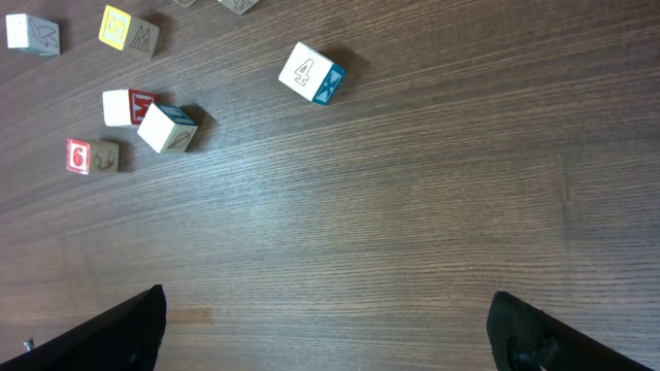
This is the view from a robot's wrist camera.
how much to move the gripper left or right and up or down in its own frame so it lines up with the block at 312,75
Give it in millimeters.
Go 10mm left and 44mm up.
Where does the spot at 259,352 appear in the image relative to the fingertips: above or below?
In the image, the spot at 259,352 is below the fingertips.
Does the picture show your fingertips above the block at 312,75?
No.
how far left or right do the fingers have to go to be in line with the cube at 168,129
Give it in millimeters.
My estimate is 129mm left.
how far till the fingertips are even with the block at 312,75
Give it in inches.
About 6.5in.
